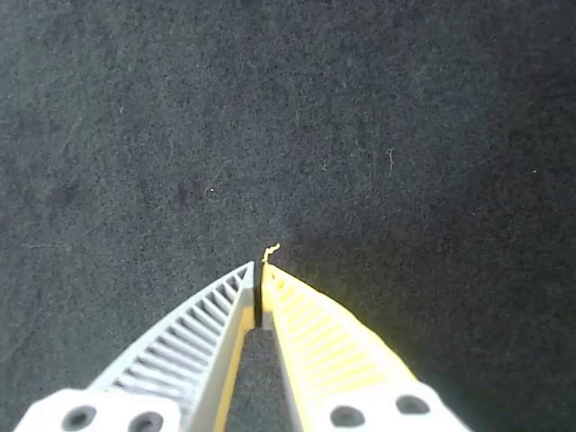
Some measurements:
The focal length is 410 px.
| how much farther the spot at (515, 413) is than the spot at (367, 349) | 3.5 centimetres |
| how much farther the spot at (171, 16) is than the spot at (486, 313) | 4.2 centimetres |
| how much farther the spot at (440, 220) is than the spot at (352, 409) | 6.5 centimetres |
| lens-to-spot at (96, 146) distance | 17.4 centimetres |
